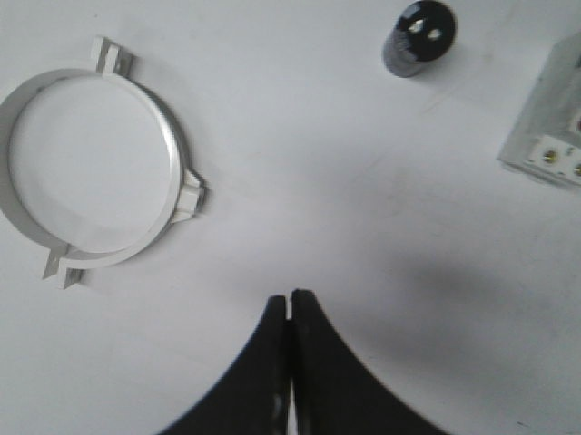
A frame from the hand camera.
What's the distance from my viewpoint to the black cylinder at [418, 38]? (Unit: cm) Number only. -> 23.0
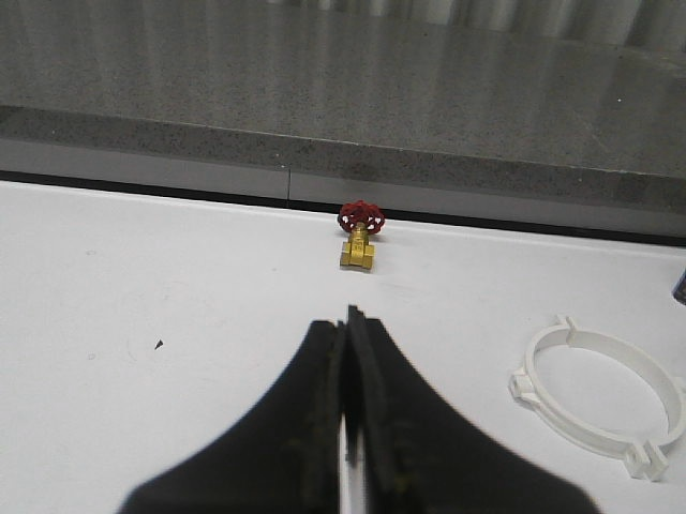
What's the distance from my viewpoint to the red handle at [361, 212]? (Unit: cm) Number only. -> 58.3
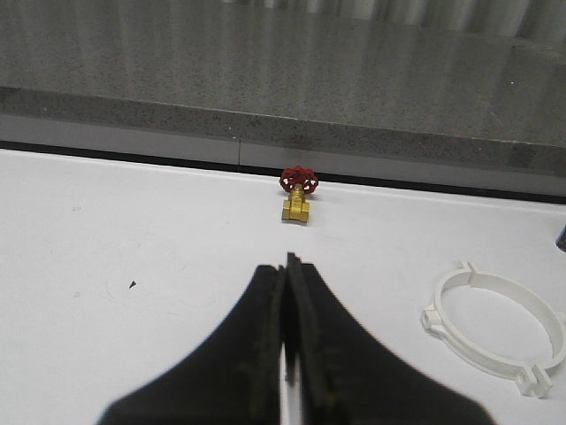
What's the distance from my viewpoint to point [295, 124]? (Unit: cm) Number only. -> 59.2
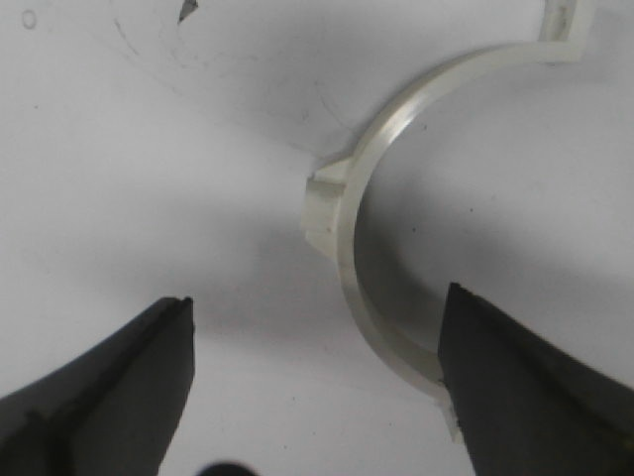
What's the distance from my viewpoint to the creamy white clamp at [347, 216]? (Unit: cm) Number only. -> 17.6
